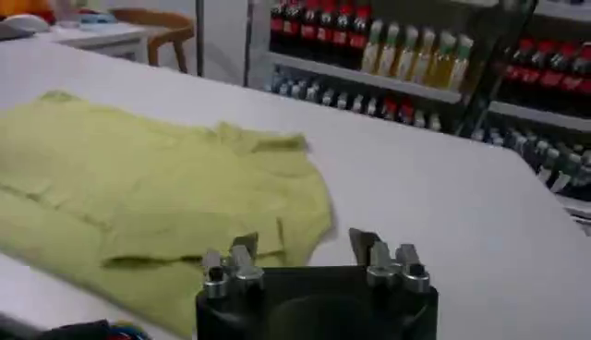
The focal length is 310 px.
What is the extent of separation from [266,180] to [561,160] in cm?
144.7

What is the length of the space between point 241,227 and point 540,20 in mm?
1662

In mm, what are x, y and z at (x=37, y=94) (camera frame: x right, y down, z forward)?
(-462, -143, 534)

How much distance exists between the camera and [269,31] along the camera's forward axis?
1.416m

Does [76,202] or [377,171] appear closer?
[76,202]

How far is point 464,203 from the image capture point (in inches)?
16.99

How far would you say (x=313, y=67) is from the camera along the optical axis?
1.342m

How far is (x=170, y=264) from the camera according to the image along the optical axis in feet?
0.902

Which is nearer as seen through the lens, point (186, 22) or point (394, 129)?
point (394, 129)

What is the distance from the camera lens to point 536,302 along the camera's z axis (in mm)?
298

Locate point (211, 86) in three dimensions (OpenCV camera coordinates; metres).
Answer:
(-0.199, -0.203, 0.691)

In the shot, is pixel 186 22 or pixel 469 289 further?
pixel 186 22

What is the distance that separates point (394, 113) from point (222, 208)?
1.200 meters

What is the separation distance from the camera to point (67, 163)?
379mm

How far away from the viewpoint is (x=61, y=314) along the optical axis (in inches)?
8.84

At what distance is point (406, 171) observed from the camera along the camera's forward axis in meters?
0.487

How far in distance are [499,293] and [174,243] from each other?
0.324 meters

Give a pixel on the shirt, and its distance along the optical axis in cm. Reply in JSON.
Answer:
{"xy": [156, 195], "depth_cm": 35.0}
